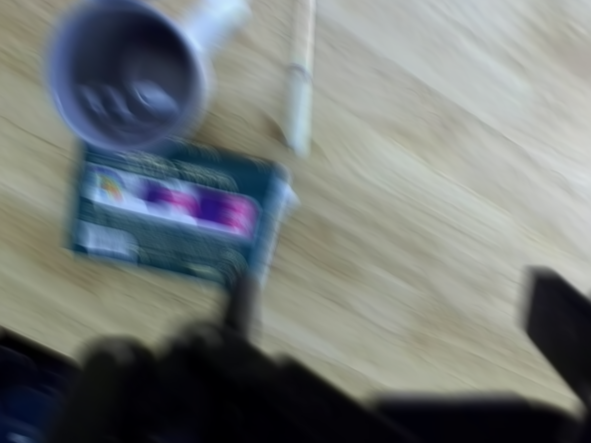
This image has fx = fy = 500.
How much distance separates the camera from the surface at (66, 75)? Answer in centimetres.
29.9 centimeters

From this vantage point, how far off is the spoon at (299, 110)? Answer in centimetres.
40.7 centimeters

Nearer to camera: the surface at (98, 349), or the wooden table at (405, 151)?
the surface at (98, 349)

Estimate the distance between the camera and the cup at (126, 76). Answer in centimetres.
38.7 centimeters

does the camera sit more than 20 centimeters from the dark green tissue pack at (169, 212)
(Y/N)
Y

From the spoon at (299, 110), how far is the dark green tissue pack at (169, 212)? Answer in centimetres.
13.2 centimeters

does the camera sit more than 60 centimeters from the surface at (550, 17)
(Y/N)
N

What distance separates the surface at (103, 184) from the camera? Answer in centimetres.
39.5 centimeters

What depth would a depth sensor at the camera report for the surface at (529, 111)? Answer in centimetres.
41.9 centimeters

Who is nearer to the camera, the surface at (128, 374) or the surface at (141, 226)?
the surface at (128, 374)

